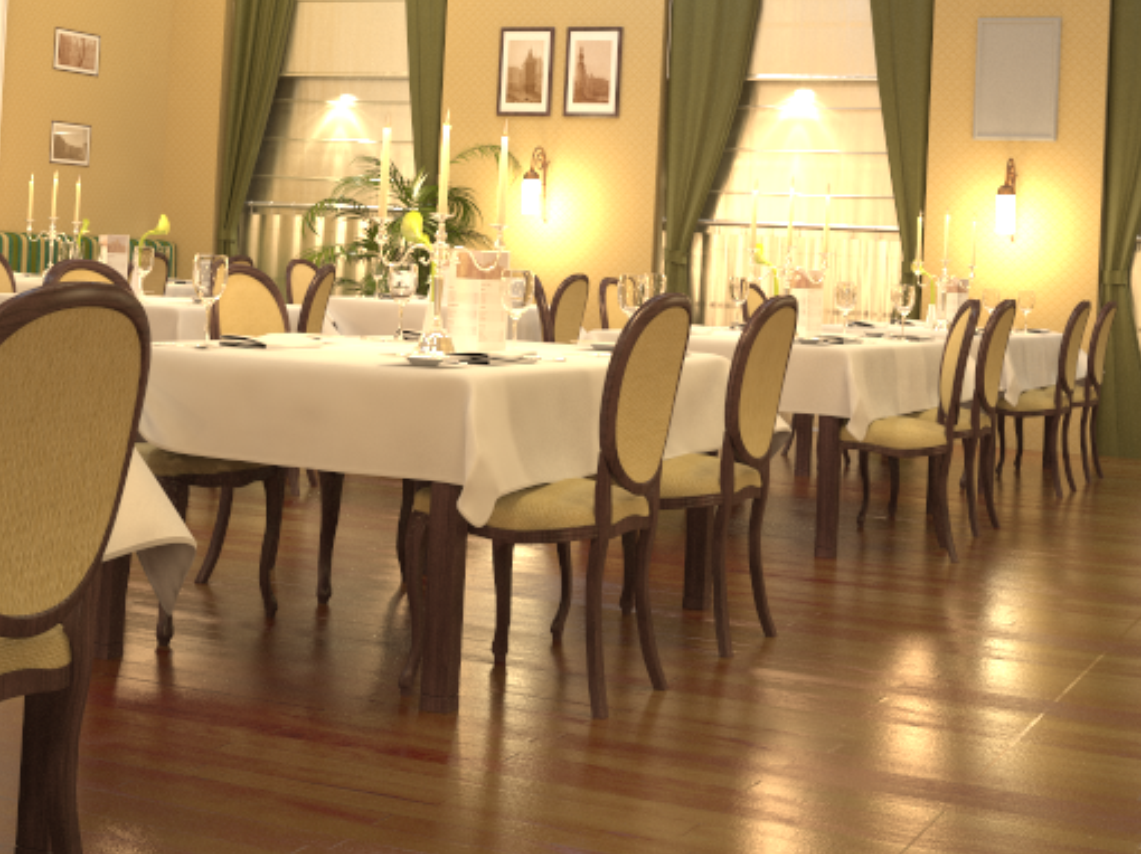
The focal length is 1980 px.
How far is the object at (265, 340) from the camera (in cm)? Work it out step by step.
Opposite edges: (217, 340), (324, 340)
Real span ≈ 27.2 cm
Apparent span = 324 - 217 = 107 px
Distance from the camera = focal length × real span / apparent span = 1980 × 27.2 / 107 = 503.3 cm
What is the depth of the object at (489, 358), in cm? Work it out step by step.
Opposite edges: (450, 359), (539, 358)
Real span ≈ 21.7 cm
Apparent span = √((539 - 450)² + (359 - 358)²) = 89 px
Distance from the camera = focal length × real span / apparent span = 1980 × 21.7 / 89 = 482.8 cm
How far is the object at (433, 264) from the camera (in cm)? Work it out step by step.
Opposite edges: (413, 211), (403, 340)
Real span ≈ 35.5 cm
Apparent span = √((413 - 403)² + (340 - 211)²) = 129 px
Distance from the camera = focal length × real span / apparent span = 1980 × 35.5 / 129 = 544.9 cm
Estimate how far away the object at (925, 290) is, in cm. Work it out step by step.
Opposite edges: (921, 261), (924, 326)
Real span ≈ 34.7 cm
Apparent span = √((924 - 921)² + (326 - 261)²) = 65 px
Distance from the camera = focal length × real span / apparent span = 1980 × 34.7 / 65 = 1057.0 cm
